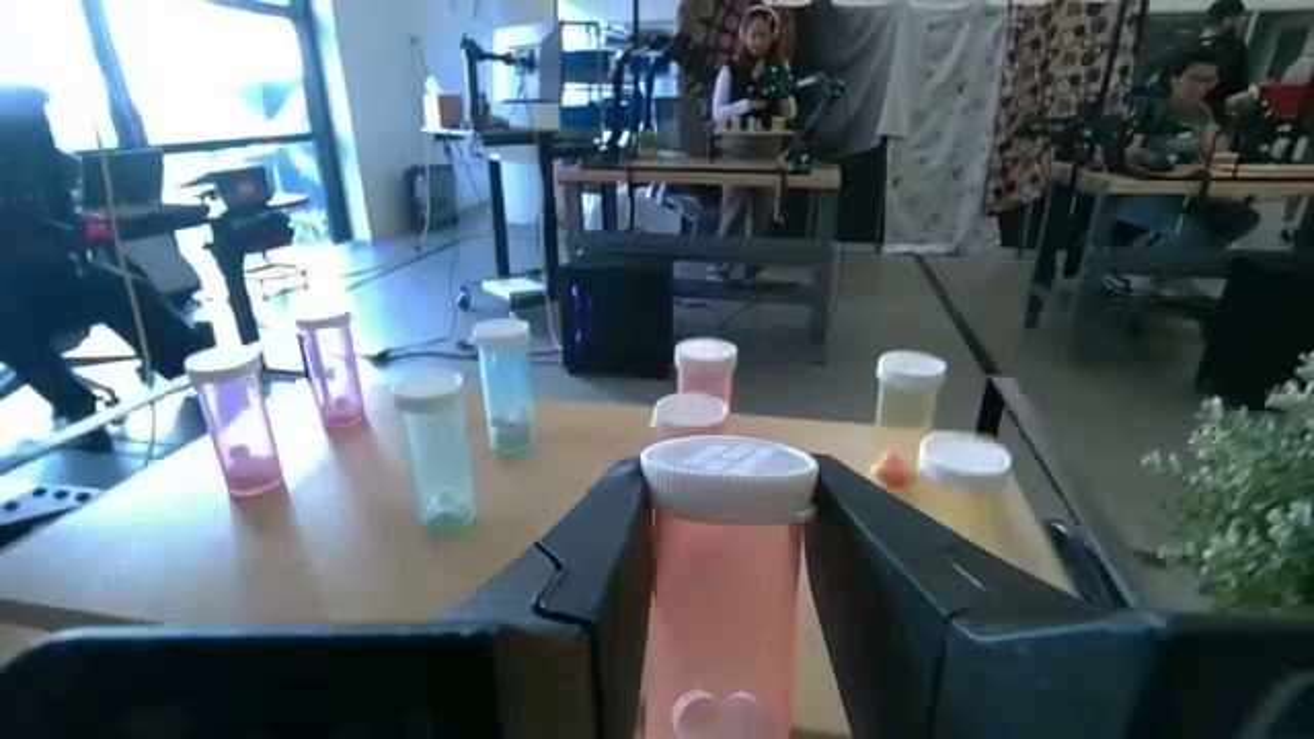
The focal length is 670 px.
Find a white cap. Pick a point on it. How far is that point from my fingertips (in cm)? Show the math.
Where the fingertips would meet: pixel (735, 483), depth ≈ 10.9 cm
White cap: pixel (723, 479), depth ≈ 9.1 cm
Ahead = object depth - fingertip depth = 9.1 - 10.9 = -1.8 cm
Right of the fingertips ≈ -0.3 cm
Down from the fingertips ≈ -0.4 cm
Distance = √(ahead² + right² + down²) = √((-1.8)² + (-0.3)² + (-0.4)²) = 1.9 cm
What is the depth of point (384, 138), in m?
5.09
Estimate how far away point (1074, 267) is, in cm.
358.1
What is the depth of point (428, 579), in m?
0.24
